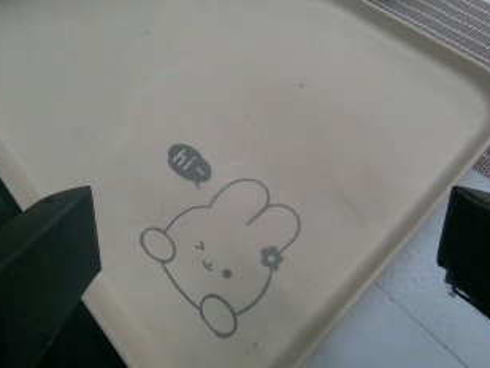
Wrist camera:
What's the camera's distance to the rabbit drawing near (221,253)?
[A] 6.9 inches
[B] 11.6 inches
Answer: [A]
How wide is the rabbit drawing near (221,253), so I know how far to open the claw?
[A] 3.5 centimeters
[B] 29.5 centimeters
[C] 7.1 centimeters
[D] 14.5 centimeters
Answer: [C]
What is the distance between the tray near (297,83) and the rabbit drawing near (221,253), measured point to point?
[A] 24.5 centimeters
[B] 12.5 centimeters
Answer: [B]
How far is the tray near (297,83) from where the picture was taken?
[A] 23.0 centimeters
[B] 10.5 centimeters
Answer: [A]
